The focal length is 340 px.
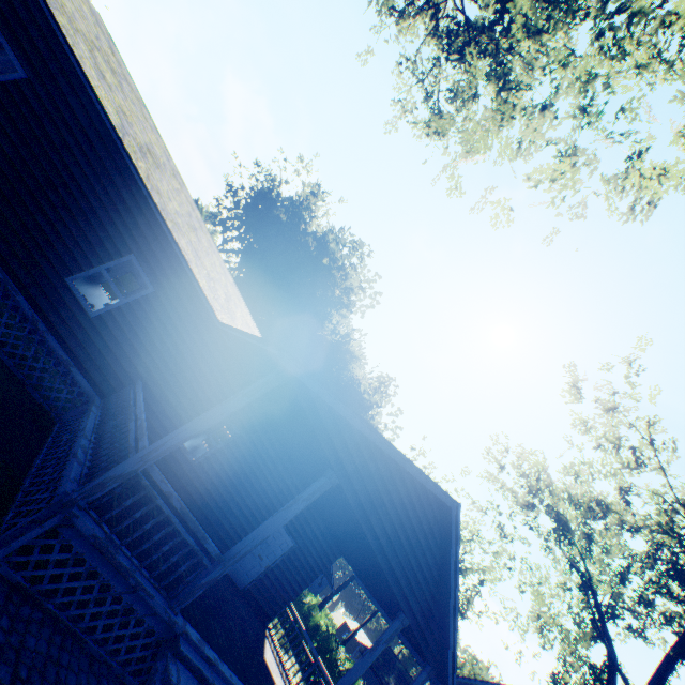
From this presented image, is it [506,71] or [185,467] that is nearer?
[185,467]

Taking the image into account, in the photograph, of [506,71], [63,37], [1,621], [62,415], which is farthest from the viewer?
[506,71]

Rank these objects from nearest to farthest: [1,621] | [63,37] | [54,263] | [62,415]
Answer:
[1,621] < [63,37] < [54,263] < [62,415]

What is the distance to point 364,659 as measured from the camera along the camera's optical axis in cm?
822

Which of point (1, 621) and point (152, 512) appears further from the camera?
point (152, 512)

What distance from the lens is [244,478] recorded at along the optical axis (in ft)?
36.9

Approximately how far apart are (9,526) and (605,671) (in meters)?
23.6

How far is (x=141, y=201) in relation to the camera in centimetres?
876

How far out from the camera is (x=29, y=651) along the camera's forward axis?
416 cm

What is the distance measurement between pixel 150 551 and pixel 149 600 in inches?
51.2

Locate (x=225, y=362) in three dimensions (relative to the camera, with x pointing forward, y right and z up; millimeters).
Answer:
(10406, -3561, -602)

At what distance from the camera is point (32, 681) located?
13.0 ft

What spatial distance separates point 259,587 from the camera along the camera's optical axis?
12094mm

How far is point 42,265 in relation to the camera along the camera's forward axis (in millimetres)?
7934

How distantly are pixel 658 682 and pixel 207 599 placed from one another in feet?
58.2

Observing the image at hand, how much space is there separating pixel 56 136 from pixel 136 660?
10794 mm

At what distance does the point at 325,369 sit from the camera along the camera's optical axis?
4312 cm

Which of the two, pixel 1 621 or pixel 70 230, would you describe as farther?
pixel 70 230

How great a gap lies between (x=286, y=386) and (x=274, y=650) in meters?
10.5

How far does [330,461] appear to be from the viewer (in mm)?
6805

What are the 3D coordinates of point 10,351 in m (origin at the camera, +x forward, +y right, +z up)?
(7.91, -7.68, -0.21)

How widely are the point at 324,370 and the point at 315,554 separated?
30350 mm

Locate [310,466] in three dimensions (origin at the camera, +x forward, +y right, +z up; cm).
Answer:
(890, -82, -321)
